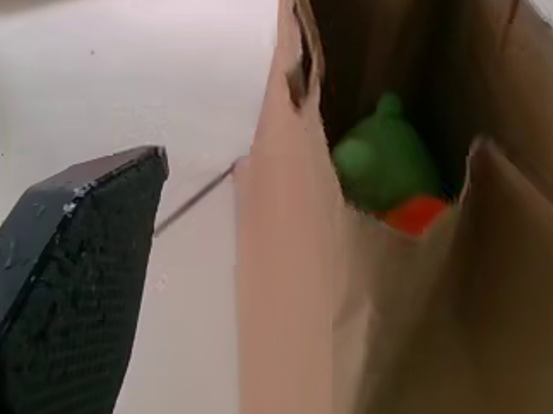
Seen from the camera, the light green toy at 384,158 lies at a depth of 274 mm.
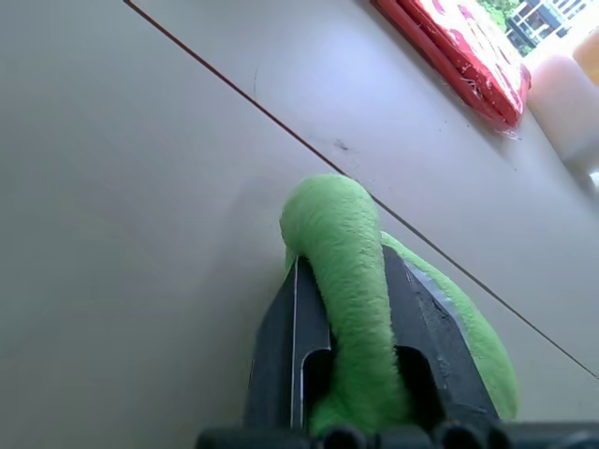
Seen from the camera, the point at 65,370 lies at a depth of 74 mm.
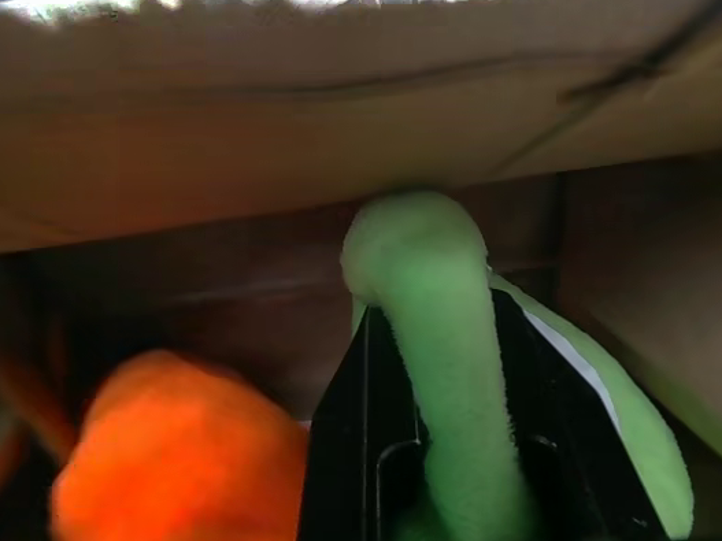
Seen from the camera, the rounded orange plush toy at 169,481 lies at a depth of 122 mm.
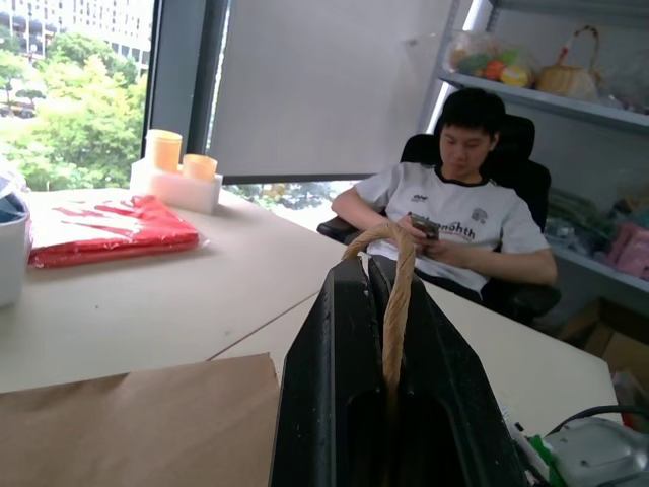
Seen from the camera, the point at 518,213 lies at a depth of 1177 mm.
